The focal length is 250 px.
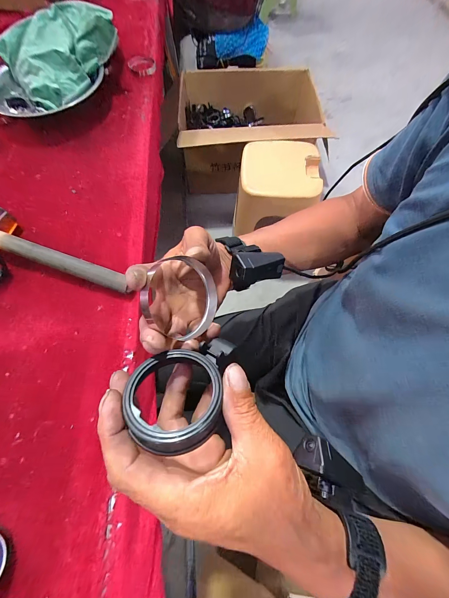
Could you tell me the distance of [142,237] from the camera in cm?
47.4

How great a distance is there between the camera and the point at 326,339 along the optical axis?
36.4cm

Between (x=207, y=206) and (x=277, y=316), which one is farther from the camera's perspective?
(x=207, y=206)

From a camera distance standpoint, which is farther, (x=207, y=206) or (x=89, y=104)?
(x=207, y=206)

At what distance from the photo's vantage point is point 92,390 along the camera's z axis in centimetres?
36.3

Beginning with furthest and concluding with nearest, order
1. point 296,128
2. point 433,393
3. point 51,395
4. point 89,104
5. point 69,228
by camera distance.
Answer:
point 296,128, point 89,104, point 69,228, point 51,395, point 433,393

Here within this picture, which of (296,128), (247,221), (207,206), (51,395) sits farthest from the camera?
(207,206)

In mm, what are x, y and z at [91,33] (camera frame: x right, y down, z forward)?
(-272, -543, 517)

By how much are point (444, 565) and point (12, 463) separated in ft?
1.538

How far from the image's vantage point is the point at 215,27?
3.744 feet

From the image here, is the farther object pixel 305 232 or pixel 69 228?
pixel 69 228

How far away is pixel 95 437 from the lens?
34.4 cm

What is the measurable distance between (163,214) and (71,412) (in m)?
1.248

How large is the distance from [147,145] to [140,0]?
564mm

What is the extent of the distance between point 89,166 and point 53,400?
0.457 meters

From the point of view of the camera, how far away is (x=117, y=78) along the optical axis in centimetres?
62.5

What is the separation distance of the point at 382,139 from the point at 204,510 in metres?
1.988

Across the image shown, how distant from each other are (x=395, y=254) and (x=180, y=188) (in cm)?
127.5

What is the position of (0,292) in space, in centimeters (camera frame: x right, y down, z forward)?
(-37.2, -1.0, 42.2)

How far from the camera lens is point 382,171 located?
0.287m

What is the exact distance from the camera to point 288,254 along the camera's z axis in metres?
0.361

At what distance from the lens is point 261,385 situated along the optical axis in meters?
0.458

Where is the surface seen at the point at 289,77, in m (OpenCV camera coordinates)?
(0.329, -1.121, 1.279)
